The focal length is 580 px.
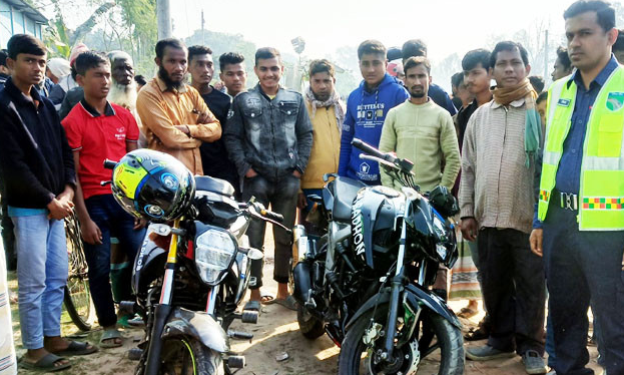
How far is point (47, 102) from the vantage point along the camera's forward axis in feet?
13.2

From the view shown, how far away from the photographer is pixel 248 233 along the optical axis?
5.03 meters

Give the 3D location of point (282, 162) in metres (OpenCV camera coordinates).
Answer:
(-0.23, -0.20, 4.93)

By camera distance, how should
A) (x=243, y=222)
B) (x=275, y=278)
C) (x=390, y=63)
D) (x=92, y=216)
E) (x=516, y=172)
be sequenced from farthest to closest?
(x=390, y=63) > (x=275, y=278) > (x=92, y=216) > (x=516, y=172) > (x=243, y=222)

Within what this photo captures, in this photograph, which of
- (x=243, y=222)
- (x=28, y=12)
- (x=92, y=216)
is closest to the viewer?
(x=243, y=222)

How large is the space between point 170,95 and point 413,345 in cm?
271

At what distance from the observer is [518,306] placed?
12.6 feet

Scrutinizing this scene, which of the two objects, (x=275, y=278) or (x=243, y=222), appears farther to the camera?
(x=275, y=278)

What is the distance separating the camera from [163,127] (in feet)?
14.4

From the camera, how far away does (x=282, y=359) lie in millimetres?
4036

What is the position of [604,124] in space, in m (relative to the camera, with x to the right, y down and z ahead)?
(1.39, -0.30, 2.62)

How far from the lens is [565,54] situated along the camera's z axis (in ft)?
14.1

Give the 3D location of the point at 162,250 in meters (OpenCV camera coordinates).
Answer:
(-0.73, 0.31, 3.03)

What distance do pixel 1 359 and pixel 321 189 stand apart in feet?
9.01

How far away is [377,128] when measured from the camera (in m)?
4.80

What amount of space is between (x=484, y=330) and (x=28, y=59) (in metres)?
3.60

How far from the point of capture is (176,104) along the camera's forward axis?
15.0 ft

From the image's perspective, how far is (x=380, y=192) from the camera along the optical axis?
3.33 metres

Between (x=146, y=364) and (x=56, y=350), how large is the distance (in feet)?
6.04

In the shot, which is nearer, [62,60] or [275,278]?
[275,278]

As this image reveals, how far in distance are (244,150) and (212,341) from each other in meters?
2.72

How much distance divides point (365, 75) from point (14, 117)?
253 centimetres

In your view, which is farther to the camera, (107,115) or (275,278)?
(275,278)
